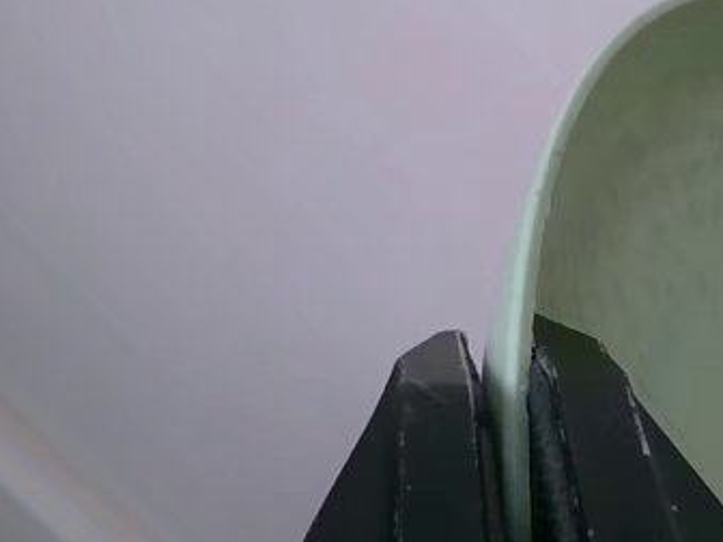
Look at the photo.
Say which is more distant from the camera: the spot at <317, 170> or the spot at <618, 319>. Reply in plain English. Between the spot at <317, 170> and the spot at <618, 319>, the more distant from the lens is the spot at <317, 170>.
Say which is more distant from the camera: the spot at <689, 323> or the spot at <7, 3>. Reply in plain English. Between the spot at <689, 323> and the spot at <7, 3>, the more distant from the lens is the spot at <7, 3>.
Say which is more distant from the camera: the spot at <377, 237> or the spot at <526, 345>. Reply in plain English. Between the spot at <377, 237> and the spot at <526, 345>, the more distant from the lens is the spot at <377, 237>.
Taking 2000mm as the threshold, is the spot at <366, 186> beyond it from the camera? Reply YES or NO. NO
